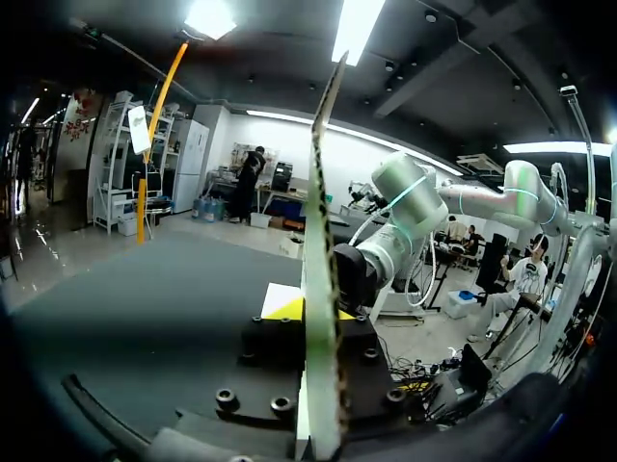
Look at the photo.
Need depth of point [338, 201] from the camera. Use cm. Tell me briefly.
Maybe 461cm.
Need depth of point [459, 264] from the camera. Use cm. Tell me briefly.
Maybe 443cm.
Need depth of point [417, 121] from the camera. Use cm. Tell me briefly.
Maybe 403cm.
